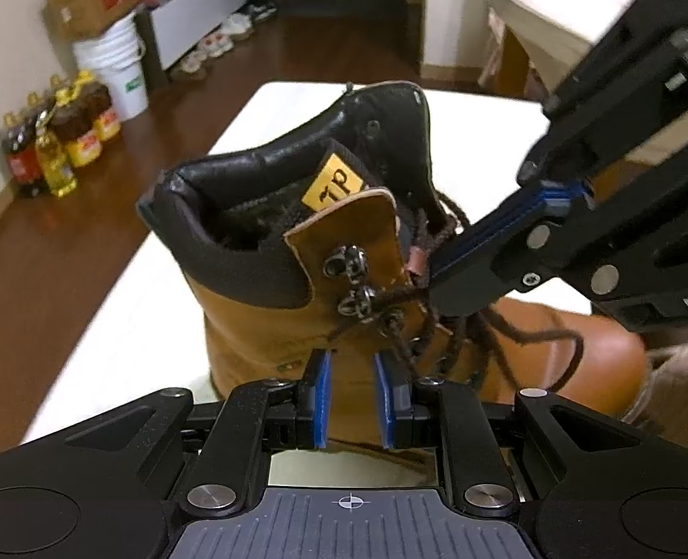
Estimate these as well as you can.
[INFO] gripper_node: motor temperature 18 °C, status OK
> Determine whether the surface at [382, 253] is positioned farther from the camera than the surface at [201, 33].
no
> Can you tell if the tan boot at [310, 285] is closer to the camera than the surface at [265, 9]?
yes
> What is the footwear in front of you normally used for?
It is worn to protect and support the foot and ankle when walking.
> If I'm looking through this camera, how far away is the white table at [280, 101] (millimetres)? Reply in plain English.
Approximately 592 millimetres.
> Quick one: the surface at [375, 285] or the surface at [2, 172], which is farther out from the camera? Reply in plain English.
The surface at [2, 172] sits farther back.
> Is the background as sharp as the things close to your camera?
No, the background looks softer and less detailed than the things up close.
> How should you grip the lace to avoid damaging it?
Pinch it gently, without yanking.
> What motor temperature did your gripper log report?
18 °C
